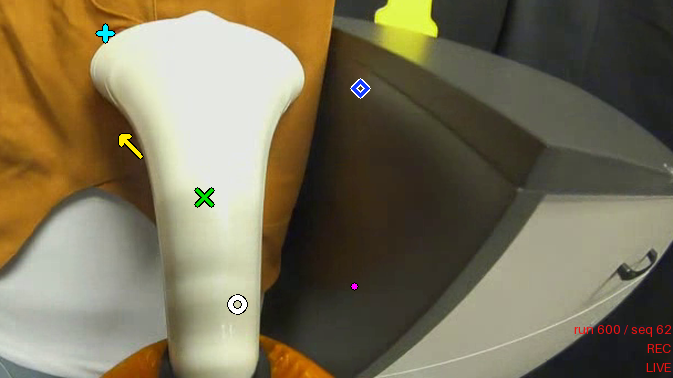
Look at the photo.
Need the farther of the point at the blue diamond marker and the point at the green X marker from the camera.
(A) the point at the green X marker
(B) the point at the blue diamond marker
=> B
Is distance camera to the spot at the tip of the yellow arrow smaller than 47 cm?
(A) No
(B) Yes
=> B
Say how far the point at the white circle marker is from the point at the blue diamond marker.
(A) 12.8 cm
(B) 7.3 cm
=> A
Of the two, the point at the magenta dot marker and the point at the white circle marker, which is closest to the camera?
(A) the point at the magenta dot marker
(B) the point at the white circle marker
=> B
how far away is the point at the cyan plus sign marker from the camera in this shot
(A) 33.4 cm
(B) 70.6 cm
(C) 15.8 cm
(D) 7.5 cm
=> C
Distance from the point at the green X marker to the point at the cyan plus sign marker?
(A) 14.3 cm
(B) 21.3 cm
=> A
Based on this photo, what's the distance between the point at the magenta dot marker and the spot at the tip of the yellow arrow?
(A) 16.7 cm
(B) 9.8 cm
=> A
